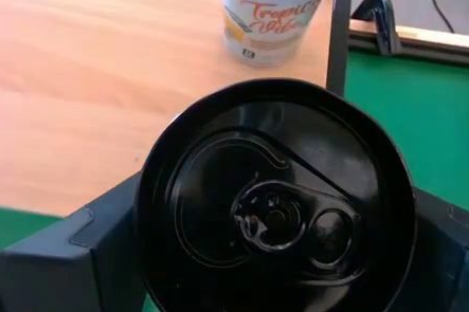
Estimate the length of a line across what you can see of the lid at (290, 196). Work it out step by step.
Physical size ≈ 6.1 cm
Edge pixels: (138, 196), (412, 196)
Apparent size = 412 - 138 = 274 px
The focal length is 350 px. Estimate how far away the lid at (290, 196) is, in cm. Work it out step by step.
Depth = focal length · physical size / apparent size = 350 · 6.1 / 274 = 7.8 cm
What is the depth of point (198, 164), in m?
0.082
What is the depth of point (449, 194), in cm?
38.2
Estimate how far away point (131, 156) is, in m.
0.234
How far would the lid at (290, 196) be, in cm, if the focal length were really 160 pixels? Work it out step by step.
Depth = focal length · physical size / apparent size = 160 · 6.1 / 274 = 3.6 cm
